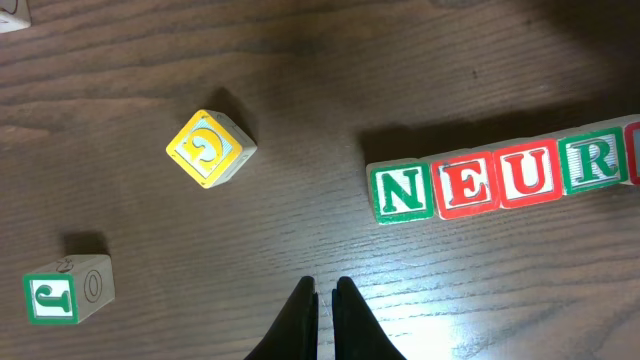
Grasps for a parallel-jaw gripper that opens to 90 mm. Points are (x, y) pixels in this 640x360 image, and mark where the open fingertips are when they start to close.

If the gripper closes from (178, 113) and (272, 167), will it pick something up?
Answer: Yes

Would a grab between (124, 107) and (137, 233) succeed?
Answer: No

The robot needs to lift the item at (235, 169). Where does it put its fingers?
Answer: [[188, 115], [255, 180]]

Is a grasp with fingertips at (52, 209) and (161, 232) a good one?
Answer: No

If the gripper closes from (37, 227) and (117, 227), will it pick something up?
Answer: No

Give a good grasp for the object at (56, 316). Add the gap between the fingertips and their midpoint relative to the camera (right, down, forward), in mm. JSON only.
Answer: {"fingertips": [[30, 265], [136, 280]], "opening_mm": 70, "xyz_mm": [-151, 58, 203]}

